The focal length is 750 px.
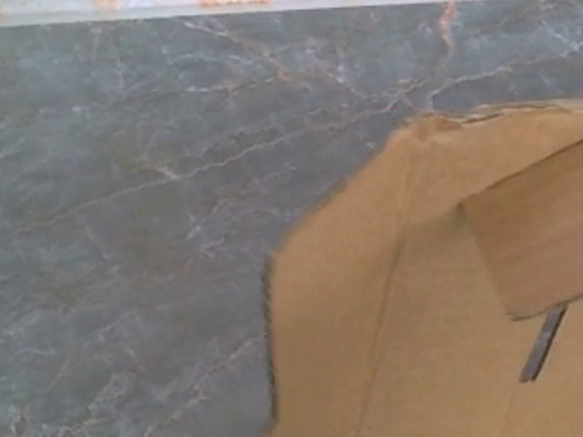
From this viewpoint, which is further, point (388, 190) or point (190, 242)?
point (190, 242)

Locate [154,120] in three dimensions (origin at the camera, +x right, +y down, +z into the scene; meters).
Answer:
(-0.064, -0.046, 0.372)

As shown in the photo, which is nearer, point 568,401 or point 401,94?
point 568,401

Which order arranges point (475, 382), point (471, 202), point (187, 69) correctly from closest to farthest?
1. point (471, 202)
2. point (475, 382)
3. point (187, 69)

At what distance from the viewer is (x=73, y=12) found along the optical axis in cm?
41.1

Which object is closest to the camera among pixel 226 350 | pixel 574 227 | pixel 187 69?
pixel 574 227

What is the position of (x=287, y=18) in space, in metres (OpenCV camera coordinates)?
(-0.001, -0.110, 0.425)

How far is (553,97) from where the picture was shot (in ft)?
1.383

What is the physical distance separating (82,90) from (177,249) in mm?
101

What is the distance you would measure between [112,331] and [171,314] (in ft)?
0.078

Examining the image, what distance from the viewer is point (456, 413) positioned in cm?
25.1

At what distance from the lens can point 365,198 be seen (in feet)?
0.524

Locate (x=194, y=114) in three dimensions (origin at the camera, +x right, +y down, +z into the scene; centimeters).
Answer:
(-4.6, -4.9, 37.6)

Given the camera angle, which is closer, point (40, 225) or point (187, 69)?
point (40, 225)

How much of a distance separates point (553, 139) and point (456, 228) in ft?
0.106

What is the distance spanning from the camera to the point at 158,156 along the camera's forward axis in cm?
36.0

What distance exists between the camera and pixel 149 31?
0.406 m

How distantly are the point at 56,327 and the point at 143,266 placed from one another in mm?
43

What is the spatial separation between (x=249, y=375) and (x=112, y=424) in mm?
55

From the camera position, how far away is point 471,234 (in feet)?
0.599

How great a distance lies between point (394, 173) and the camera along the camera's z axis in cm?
16.1

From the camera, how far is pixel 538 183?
163mm

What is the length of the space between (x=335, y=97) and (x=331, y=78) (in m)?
0.014
